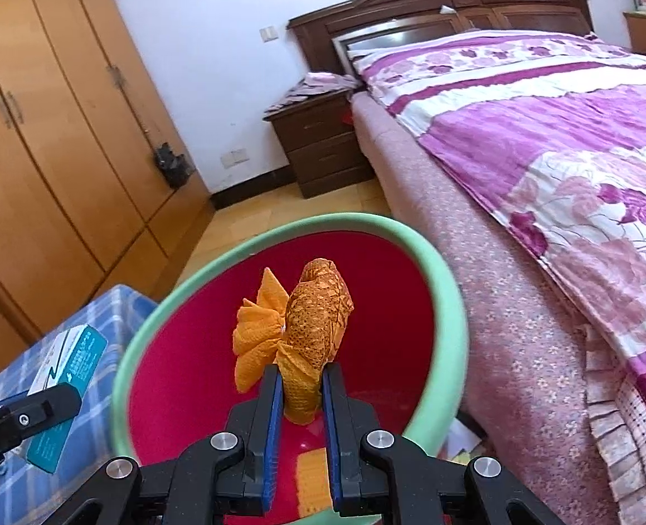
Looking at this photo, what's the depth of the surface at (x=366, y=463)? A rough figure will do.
About 7cm.
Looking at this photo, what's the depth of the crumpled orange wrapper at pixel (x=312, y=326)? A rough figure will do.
About 12cm.
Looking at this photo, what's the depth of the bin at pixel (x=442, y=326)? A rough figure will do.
About 15cm.
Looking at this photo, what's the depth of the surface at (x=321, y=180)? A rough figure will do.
About 183cm.
